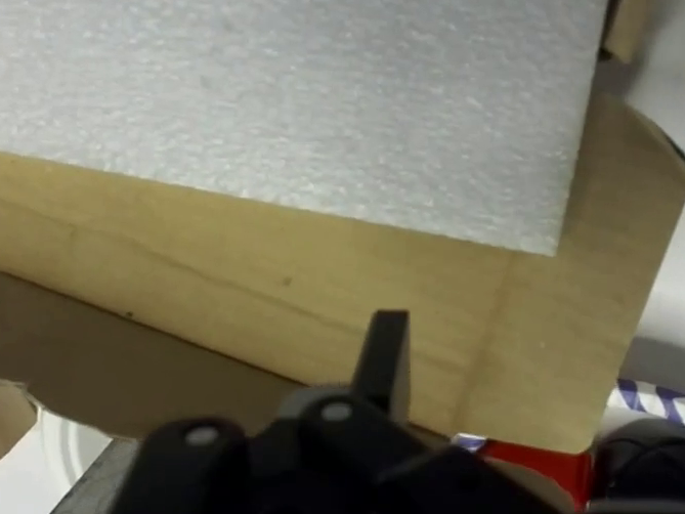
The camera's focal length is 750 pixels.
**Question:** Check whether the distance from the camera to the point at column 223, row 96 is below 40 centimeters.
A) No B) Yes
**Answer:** B

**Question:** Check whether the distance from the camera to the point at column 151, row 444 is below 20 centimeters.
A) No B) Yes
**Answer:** B

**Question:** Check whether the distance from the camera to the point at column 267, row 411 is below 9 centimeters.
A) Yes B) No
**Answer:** B

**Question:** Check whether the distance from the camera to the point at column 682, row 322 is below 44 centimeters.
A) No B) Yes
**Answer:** B

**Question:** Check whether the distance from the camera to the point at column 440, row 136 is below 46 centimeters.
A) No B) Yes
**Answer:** B

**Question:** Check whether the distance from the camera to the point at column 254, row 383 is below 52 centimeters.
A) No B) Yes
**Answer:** B

